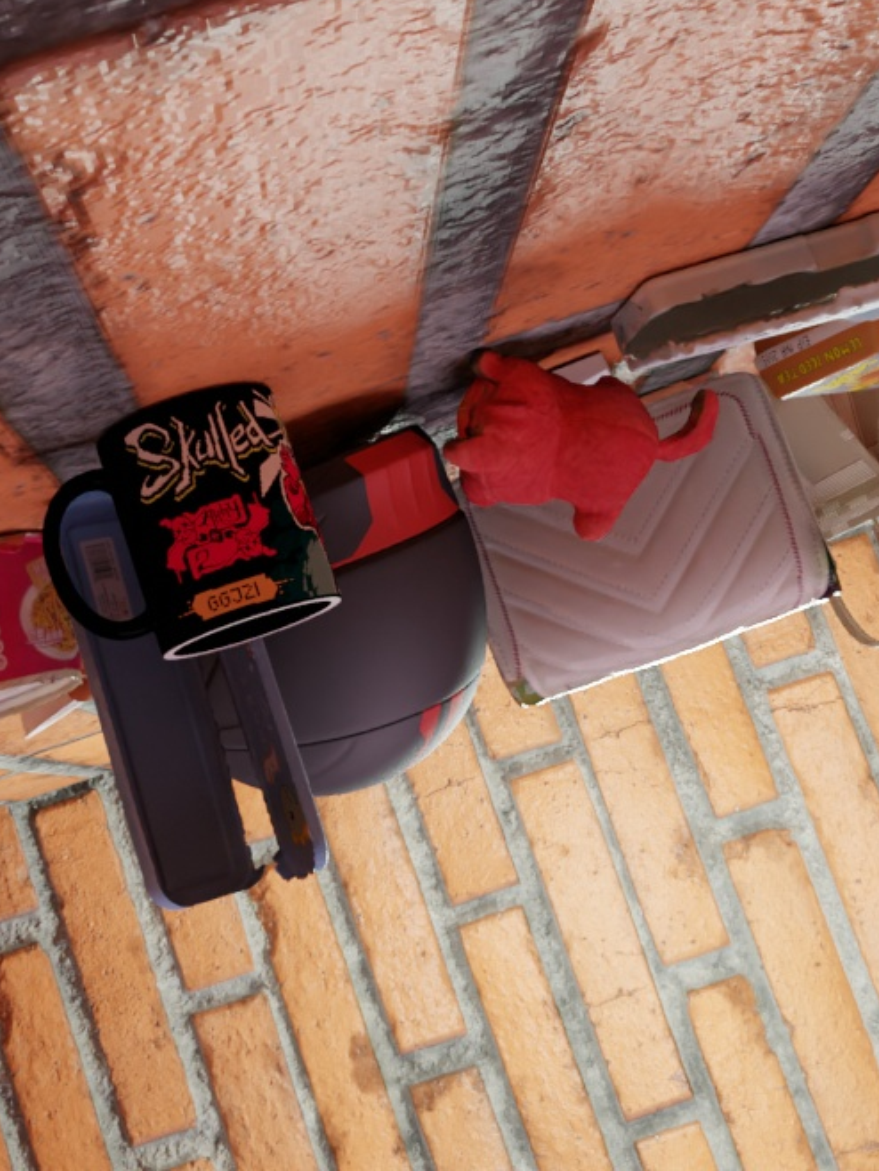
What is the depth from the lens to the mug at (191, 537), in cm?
70.9
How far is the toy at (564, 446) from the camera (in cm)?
79.5
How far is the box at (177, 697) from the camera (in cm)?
77.1
